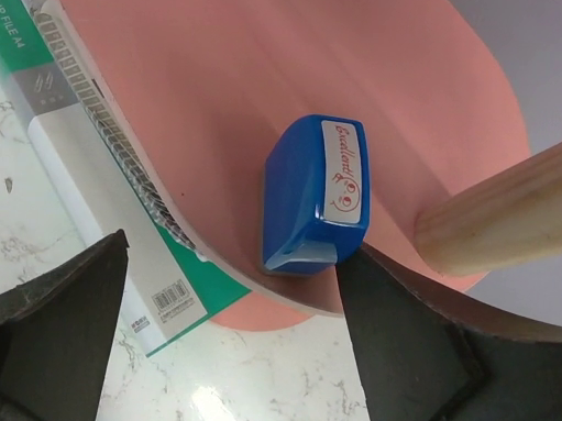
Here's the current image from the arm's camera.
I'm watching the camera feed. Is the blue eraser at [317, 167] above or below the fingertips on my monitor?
above
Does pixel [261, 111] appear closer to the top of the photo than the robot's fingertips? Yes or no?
yes
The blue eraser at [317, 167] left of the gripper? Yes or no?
no
